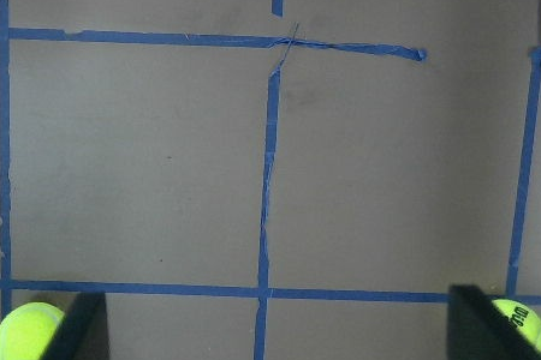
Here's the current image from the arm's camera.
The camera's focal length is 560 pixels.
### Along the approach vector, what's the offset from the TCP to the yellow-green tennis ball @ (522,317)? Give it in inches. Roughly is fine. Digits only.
13

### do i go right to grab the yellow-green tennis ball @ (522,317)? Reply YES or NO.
YES

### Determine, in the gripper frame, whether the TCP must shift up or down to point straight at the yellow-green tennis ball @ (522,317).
down

